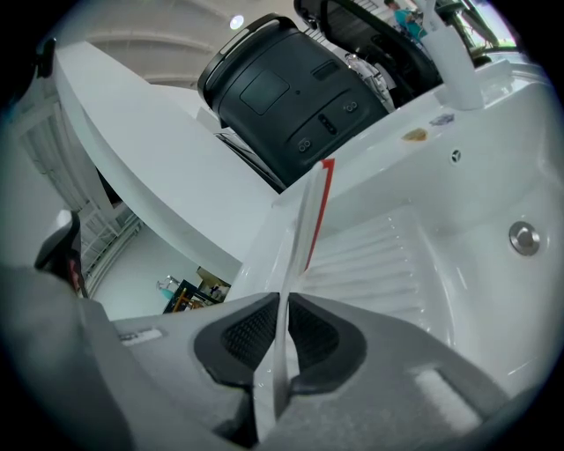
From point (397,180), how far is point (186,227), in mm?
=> It's about 325 mm.
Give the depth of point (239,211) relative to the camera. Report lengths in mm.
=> 270 mm from the camera.
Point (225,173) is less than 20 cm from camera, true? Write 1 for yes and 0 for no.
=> 0
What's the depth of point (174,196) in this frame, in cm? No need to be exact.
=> 19 cm from the camera.
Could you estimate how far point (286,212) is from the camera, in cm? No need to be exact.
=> It's 27 cm away.
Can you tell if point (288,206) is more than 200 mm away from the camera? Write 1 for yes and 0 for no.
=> 1
